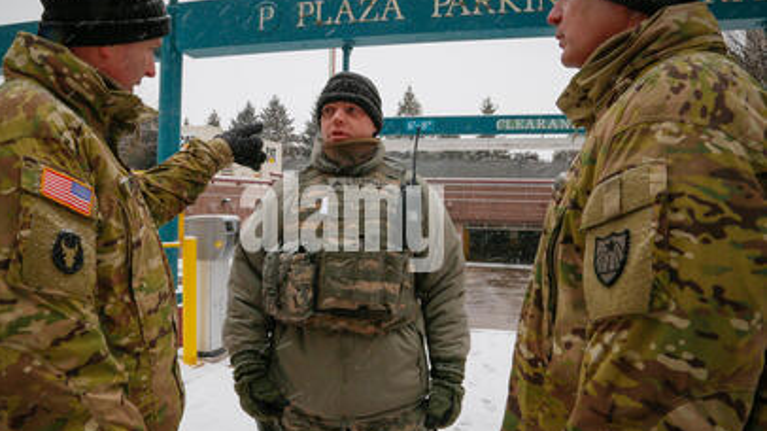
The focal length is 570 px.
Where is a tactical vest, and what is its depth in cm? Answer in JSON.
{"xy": [342, 256], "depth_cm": 161.8}
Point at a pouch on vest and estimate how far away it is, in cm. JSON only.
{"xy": [361, 284], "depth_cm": 157.4}
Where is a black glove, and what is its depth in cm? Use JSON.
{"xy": [257, 386], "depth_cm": 160.2}
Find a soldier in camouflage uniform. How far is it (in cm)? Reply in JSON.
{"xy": [70, 254], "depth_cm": 97.7}
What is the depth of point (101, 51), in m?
1.190
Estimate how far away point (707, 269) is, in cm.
80.1
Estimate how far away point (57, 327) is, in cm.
94.3
